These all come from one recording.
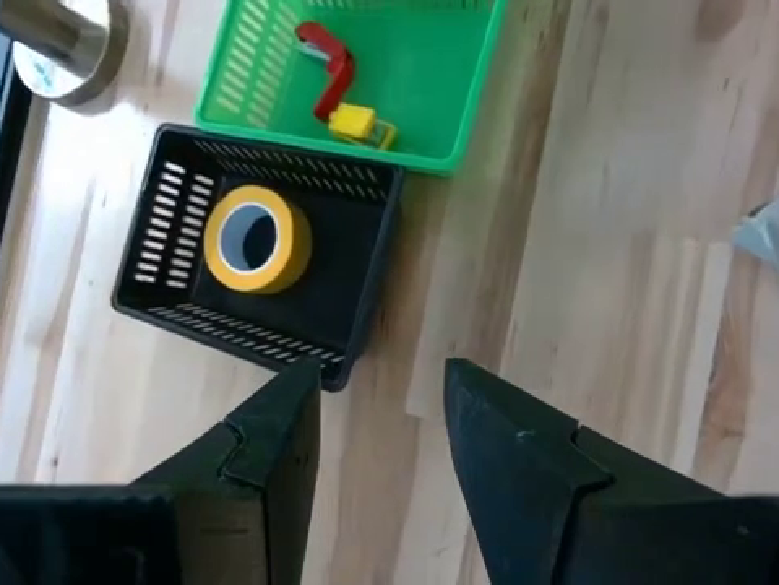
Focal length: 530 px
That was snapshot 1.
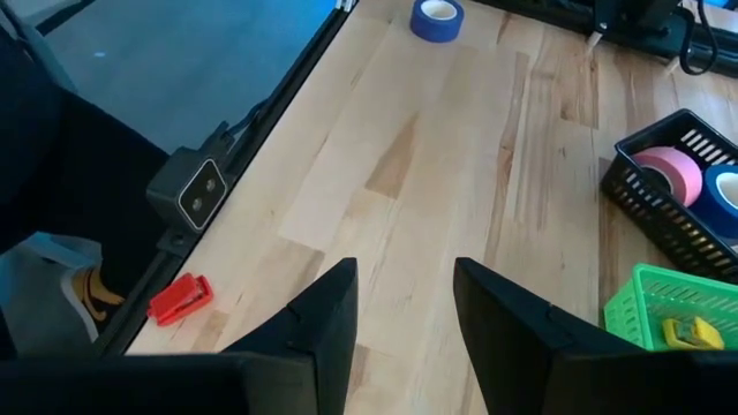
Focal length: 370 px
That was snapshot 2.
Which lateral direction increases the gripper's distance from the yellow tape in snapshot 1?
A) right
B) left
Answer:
A)
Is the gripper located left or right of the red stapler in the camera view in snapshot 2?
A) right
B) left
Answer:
A)
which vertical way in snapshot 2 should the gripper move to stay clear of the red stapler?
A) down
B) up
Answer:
B)
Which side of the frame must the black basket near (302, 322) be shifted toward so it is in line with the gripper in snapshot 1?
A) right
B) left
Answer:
A)
